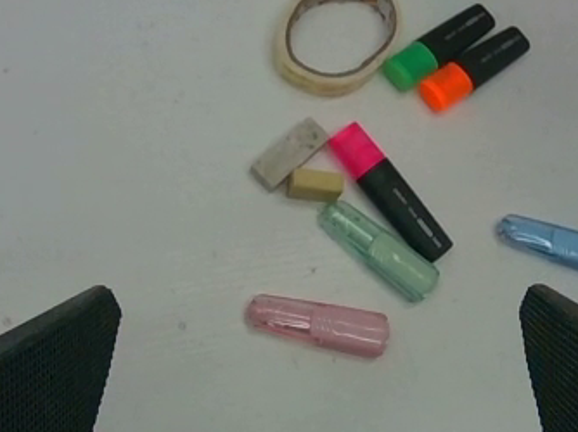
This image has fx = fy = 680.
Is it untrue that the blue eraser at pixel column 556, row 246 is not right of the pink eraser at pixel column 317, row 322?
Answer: Yes.
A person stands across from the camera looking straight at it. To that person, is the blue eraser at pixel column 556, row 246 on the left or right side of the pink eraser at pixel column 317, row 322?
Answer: Left.
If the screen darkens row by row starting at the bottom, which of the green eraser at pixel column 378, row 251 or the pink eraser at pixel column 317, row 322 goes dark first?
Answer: The pink eraser.
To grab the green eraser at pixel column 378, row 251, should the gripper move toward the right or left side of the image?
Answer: Right.
